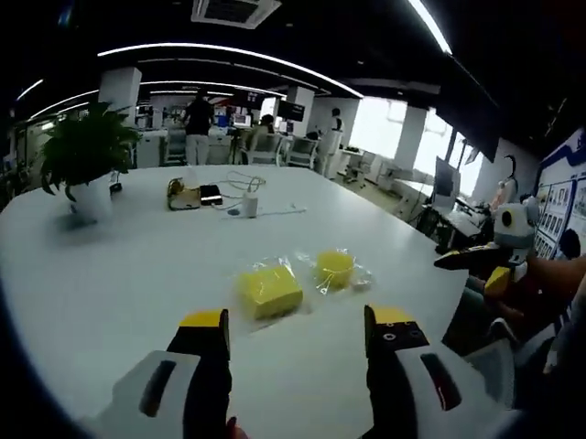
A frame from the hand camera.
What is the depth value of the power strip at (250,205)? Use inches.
Maybe 21.2 in.
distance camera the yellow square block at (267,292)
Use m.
About 0.277 m.
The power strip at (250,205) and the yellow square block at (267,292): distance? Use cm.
31.5 cm or so.
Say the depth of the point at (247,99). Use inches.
Maybe 114.8 in.
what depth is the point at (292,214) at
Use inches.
It's roughly 25.0 in from the lens.
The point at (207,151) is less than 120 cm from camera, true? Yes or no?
No.
